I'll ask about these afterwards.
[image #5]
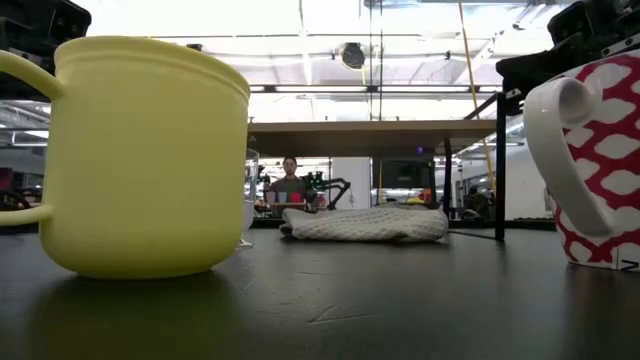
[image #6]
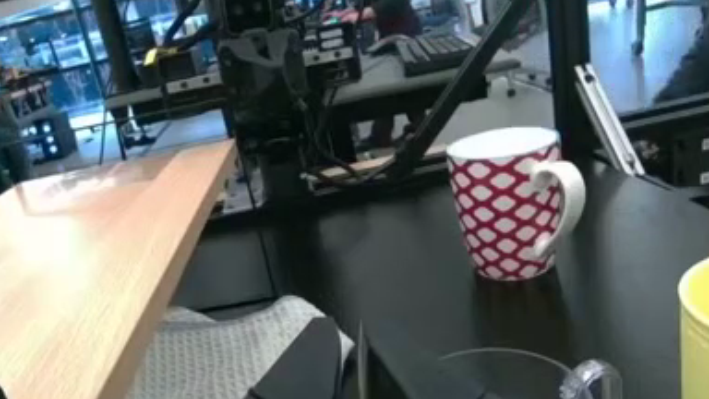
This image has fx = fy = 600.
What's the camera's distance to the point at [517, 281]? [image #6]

about 47.5 centimetres

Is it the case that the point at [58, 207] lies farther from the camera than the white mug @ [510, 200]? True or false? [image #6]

false

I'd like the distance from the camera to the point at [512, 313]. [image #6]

about 43.3 centimetres

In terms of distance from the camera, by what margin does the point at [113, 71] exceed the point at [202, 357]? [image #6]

about 80.9 centimetres

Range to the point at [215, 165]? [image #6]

about 42.3 centimetres

